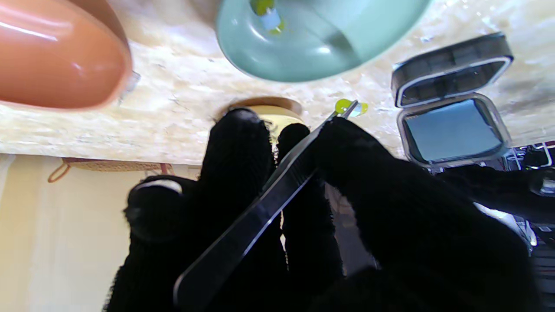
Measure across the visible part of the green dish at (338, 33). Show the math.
True span: about 9.8 cm
Edge pixels: (218, 41), (397, 41)
Span in pixels = 397 - 218 = 179 px
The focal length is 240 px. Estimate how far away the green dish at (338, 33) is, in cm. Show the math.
Depth = focal length * true span / span in pixels = 240 * 9.8 / 179 = 13.1 cm
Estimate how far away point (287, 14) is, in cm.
12.5
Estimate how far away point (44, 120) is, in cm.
23.4
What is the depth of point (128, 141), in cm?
32.6
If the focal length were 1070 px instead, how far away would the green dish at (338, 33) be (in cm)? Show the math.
Depth = focal length * true span / span in pixels = 1070 * 9.8 / 179 = 58.6 cm
